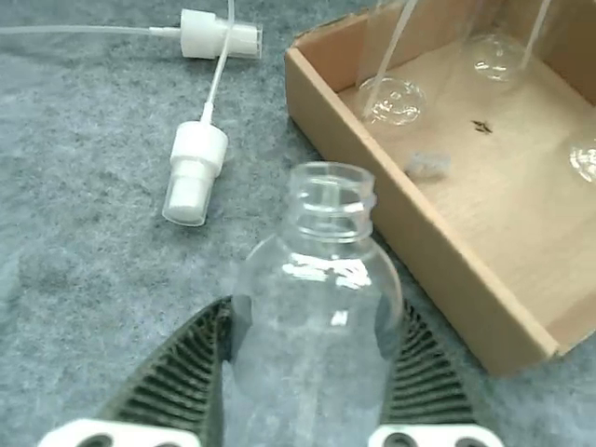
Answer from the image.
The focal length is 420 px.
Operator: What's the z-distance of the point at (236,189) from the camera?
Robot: The point at (236,189) lies at roughly 19.5 centimetres from the camera.
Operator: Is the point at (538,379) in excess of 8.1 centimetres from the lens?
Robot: yep
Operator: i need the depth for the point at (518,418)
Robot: The point at (518,418) lies at roughly 15.6 centimetres from the camera.
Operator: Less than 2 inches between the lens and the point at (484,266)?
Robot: nope
